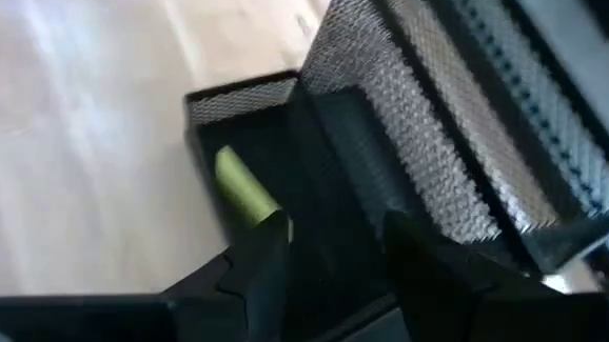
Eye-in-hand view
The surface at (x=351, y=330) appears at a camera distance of 152 mm.
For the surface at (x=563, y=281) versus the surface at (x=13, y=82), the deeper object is the surface at (x=563, y=281).
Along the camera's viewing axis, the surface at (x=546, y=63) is 106 mm out.
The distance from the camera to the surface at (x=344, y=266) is 161 mm.
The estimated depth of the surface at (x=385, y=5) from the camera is 97 mm.
